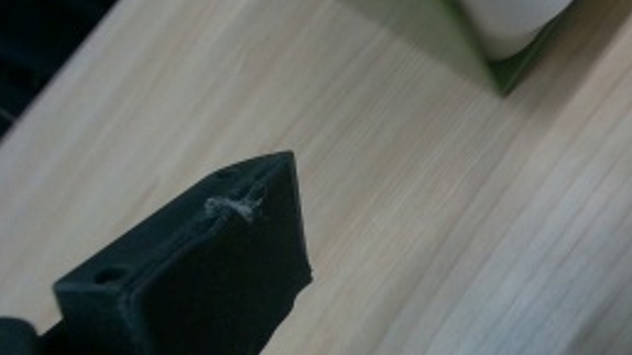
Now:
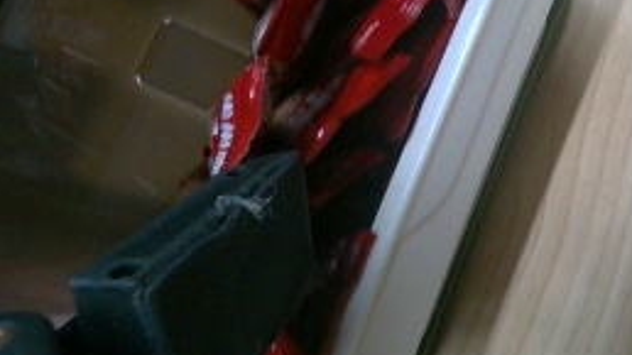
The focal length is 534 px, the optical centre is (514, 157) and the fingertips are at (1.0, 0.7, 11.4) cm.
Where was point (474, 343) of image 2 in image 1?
[574, 66]
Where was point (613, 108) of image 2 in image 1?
out of view
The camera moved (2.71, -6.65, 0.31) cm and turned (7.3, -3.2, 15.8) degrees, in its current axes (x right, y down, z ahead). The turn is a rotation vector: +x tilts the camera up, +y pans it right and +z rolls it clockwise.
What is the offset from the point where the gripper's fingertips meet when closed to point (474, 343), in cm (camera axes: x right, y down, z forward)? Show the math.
Same point in image 1: (574, 66)
Lens distortion: small
Without the rotation = (574, 66) rotated by (-7.3, 3.2, -15.8) degrees = (585, 117)
Shift in y = 117 - 343 = -226 px
Pixels from centre = 117 - 157 = -40 px
Depth = (focal length * move down - pixels from centre * move ahead) / shift = (534 * (-6.65) - (-40) * 0.31) / (-226) = (-3551.1 - (-12.4)) / (-226) = -3538.7 / (-226) = 15.7 cm
Right of the camera = (x - centre x) * depth / focal length = (474 - 514) * 15.7 / 534 = -1.2 cm
Down from the camera = (y - centre y) * depth / focal length = (343 - 157) * 15.7 / 534 = 5.5 cm
From the fingertips = (right, down, depth) - fingertips = (-1.2, 5.5, 15.7) - (1.0, 0.7, 11.4) = (-2.2, 4.8, 4.3) cm
Is that point where the fingertips would close? no
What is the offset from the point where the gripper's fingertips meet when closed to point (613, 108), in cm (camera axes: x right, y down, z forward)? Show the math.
Same point in image 1: out of view, so can't triangulate
Depth by eye: about 15.8 cm
Right of the camera = (x - centre x) * depth / focal length = (613 - 514) * 15.8 / 534 = 2.9 cm
Down from the camera = (y - centre y) * depth / focal length = (108 - 157) * 15.8 / 534 = -1.4 cm
From the fingertips = (right, down, depth) - fingertips = (2.9, -1.4, 15.8) - (1.0, 0.7, 11.4) = (1.9, -2.1, 4.4) cm
Is that point where the fingertips would close? no
